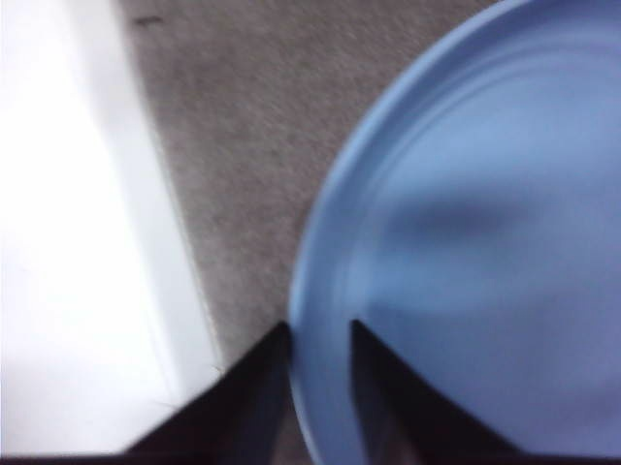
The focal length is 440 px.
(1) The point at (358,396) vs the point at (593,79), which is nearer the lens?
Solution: The point at (358,396).
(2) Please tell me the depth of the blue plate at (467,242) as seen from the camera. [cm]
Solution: ~13.4 cm.
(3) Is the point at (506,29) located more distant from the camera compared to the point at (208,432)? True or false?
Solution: True.
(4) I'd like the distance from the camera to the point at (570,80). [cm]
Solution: ~12.9 cm.
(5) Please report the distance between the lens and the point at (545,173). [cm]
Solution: ~13.3 cm.
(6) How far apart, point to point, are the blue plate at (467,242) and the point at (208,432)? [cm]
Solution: ~9.4 cm.
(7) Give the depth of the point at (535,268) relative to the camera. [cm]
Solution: ~13.7 cm.
